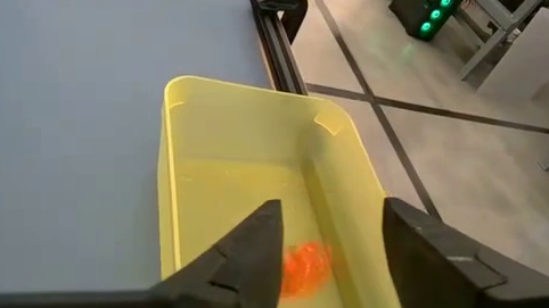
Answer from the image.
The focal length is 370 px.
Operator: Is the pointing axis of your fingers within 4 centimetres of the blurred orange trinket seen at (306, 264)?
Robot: No.
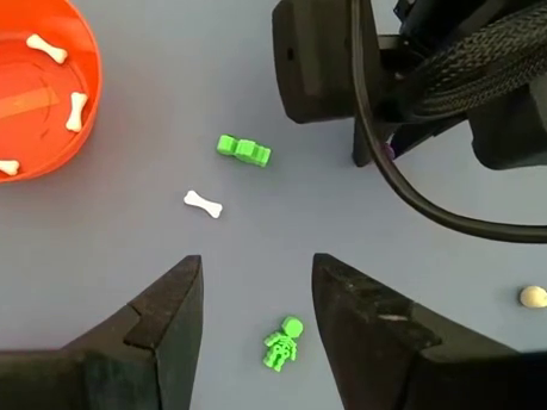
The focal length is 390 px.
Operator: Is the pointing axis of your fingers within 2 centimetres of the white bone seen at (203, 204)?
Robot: No.
